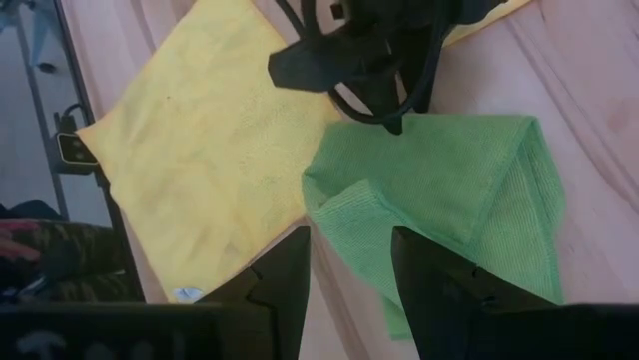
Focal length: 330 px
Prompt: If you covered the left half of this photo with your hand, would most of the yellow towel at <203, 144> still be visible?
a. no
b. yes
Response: a

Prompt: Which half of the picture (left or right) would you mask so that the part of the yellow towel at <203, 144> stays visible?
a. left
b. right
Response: b

